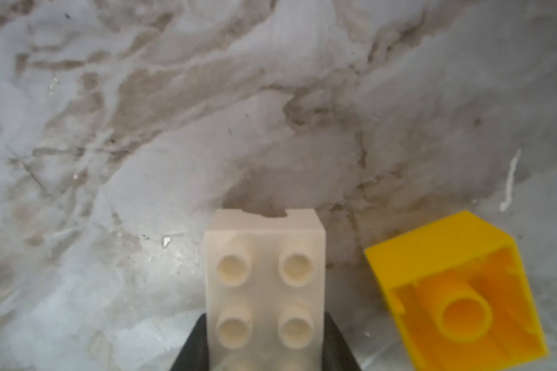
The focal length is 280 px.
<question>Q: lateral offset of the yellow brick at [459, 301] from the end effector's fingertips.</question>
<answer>It comes to 5.0 cm to the right.</answer>
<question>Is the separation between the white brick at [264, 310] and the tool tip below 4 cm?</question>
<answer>Yes.</answer>
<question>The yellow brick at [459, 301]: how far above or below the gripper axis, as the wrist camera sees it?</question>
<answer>You need 2.6 cm up.</answer>
